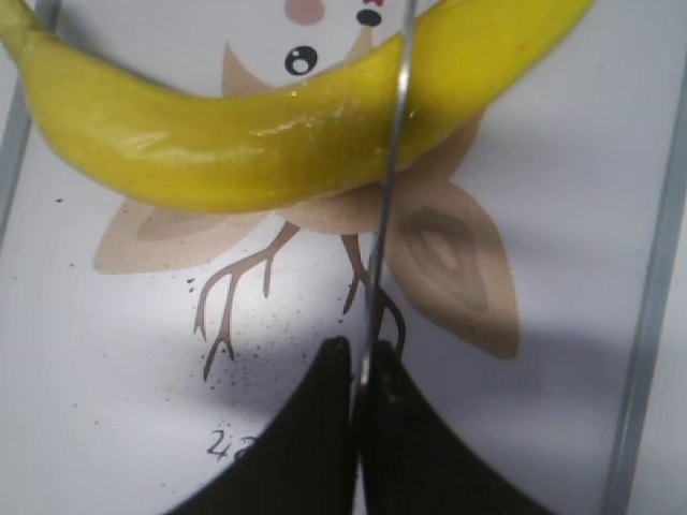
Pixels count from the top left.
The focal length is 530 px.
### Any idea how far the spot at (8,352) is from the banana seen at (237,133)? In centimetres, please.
10.3cm

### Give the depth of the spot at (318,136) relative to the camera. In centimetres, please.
13.6cm

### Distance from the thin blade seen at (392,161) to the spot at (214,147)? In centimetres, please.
4.6cm

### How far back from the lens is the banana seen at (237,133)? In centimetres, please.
13.7cm

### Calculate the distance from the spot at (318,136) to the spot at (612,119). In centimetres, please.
10.0cm

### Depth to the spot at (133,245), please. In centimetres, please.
16.6cm

